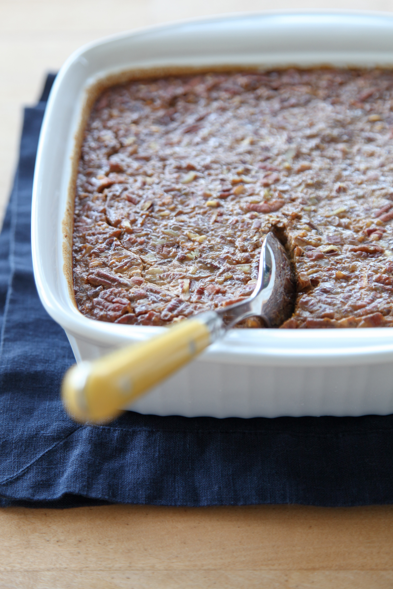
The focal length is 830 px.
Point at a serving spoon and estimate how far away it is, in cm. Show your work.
Position in the image: (175, 344)
Edges: (67, 409), (291, 273)
Apparent size = sqrt((291 - 67)^2 + (409 - 273)^2) = 262 px
Real size: about 15.0 cm
Distance from the camera = focal length * real size / apparent size = 830 * 15.0 / 262 = 47.5 cm
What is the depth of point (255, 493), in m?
0.588
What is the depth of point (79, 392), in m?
0.445
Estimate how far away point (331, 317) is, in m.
0.625
